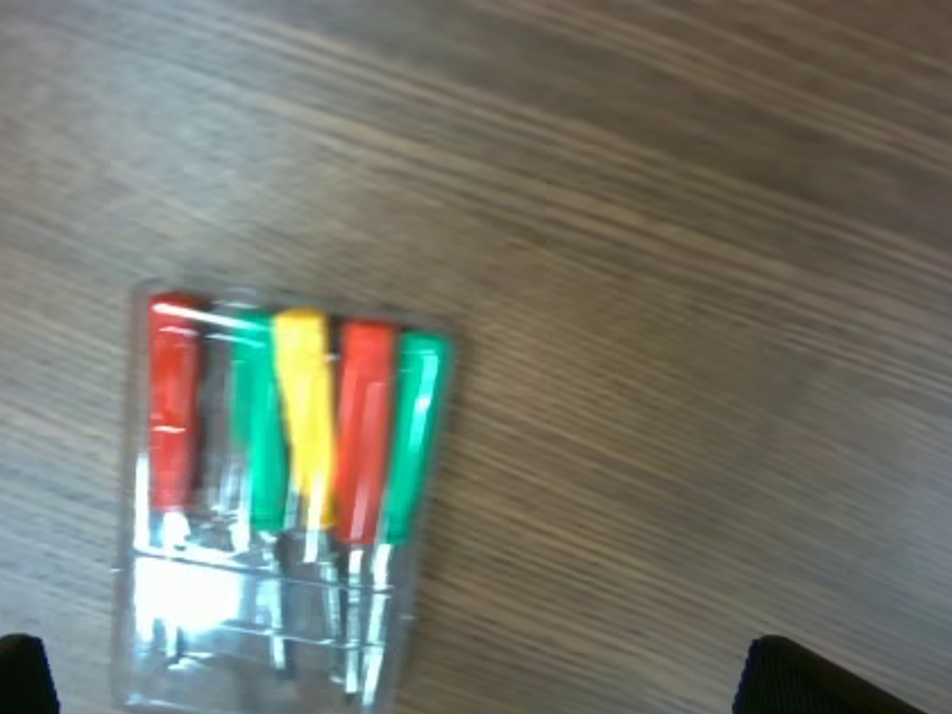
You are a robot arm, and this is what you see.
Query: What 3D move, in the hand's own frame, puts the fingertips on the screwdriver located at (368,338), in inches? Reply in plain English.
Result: Approximately 0.3 in left, 0.6 in up and 3.3 in forward.
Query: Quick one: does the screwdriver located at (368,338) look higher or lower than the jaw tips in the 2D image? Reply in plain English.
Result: In the 2D image, the screwdriver located at (368,338) appears higher than the jaw tips.
